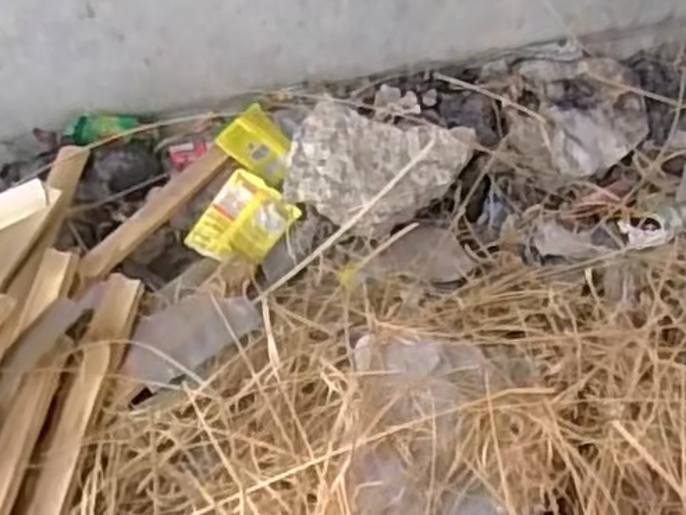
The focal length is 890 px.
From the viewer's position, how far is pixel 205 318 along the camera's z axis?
3.402 ft

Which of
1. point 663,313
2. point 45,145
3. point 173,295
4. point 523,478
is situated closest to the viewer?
point 523,478

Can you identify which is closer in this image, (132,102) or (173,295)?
(173,295)

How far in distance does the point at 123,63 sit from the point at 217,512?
58.2cm

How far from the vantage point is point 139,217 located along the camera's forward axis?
3.563 feet

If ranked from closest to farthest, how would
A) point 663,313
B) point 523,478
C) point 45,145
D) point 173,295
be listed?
point 523,478 → point 663,313 → point 173,295 → point 45,145

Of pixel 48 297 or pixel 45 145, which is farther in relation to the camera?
pixel 45 145

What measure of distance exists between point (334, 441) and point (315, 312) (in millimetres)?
228

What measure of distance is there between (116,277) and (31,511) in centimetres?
27.1

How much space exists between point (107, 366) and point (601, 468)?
521 millimetres

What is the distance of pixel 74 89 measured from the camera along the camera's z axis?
115.5cm

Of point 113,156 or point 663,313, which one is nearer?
point 663,313

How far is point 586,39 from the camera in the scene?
129.3cm

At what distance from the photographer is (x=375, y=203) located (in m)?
1.083

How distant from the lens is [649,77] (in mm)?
1332

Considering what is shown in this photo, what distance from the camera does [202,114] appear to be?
4.030ft

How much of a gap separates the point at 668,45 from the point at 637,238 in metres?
0.406

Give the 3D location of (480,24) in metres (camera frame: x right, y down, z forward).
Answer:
(0.195, -0.331, 1.235)

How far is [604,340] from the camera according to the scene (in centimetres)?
89.5

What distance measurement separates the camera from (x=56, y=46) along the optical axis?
3.639 ft

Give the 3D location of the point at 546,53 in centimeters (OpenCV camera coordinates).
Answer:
(29.8, -29.9, 127.0)

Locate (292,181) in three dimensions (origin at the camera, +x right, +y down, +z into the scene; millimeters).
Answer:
(-60, -93, 1094)

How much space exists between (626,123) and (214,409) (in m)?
0.698
